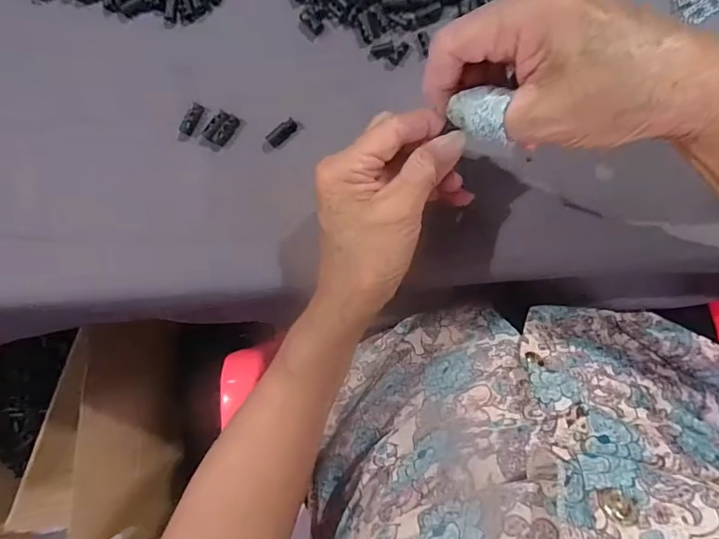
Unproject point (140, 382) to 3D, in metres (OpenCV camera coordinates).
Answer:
(-0.342, 0.177, 0.705)

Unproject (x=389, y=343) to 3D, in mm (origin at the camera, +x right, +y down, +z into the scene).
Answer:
(25, 61, 370)

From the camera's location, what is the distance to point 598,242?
29.2 cm

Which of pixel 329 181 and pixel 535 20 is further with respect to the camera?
pixel 329 181

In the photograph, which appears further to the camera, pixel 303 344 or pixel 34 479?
pixel 34 479

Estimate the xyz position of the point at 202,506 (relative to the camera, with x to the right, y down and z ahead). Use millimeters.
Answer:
(-91, 138, 262)

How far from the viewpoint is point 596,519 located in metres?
0.174

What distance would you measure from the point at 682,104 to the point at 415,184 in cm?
11.9

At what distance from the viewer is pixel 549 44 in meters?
0.187

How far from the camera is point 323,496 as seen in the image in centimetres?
34.8

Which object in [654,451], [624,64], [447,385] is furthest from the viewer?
[447,385]

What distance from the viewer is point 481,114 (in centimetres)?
21.3

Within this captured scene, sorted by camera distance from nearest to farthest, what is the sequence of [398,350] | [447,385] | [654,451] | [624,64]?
[624,64]
[654,451]
[447,385]
[398,350]

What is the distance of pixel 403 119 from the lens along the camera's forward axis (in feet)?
0.818

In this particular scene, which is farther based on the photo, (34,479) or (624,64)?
(34,479)

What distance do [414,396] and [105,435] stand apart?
0.524 m

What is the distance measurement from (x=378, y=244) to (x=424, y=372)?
0.127 m

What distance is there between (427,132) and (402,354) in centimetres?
18.0

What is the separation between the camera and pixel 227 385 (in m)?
0.364

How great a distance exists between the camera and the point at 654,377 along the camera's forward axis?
0.297 meters

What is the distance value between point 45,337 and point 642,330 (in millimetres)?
862

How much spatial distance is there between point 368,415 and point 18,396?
0.737 meters

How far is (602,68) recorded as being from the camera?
7.14 inches
